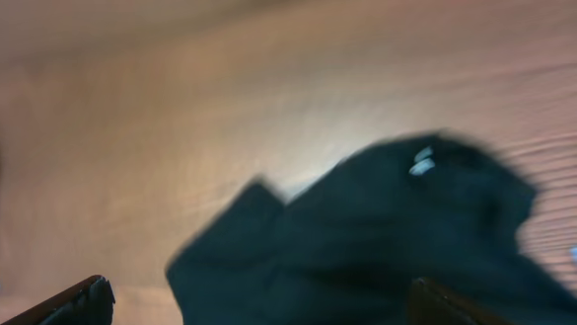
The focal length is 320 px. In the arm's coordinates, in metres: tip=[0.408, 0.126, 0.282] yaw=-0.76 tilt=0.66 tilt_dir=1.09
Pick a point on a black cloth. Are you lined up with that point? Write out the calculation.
Black cloth: pixel (291, 278)
Spot straight below the gripper: (310, 254)
Offset right in the picture: about -0.023 m
Offset up in the picture: about -0.027 m
Picture right, in the arm's axes = (cos(yaw), sin(yaw)) = (cos(-0.76), sin(-0.76)) = (0.725, -0.689)
Picture up, in the arm's axes = (-sin(yaw), cos(yaw)) = (0.689, 0.725)
Move = offset right * picture right + offset up * picture up = -0.023 * (0.725, -0.689) + (-0.027) * (0.689, 0.725) = (-0.035, -0.004) m
Goal = tip + move = (0.408, 0.126) + (-0.035, -0.004) = (0.373, 0.122) m
Distance to move = sqrt((-0.035)^2 + (-0.004)^2) = 0.035 m
Lined up (within 0.02 m)? 0.035 >= 0.02, so no
